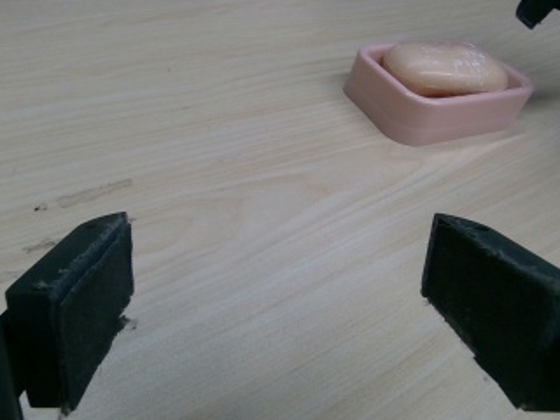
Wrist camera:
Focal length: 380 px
<question>Could you estimate how far the spot at pixel (410, 280) is from the camera? Reply in plain English.</question>
<answer>20.0 centimetres.</answer>
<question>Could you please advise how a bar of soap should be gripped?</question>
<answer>Gently but firmly, as it may slip.</answer>
<question>Say how much deeper the dish seen at (434, 119) sits than the spot at pixel (193, 198). Reply in plain English.</question>
<answer>My estimate is 6.0 centimetres.</answer>
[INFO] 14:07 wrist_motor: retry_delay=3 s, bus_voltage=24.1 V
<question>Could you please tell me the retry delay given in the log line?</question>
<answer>The retry delay is 3 s.</answer>
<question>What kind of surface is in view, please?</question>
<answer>A pale, wood-grain surface.</answer>
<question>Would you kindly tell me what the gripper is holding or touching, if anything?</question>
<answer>The gripper isn't holding anything; its jaws are open and empty.</answer>
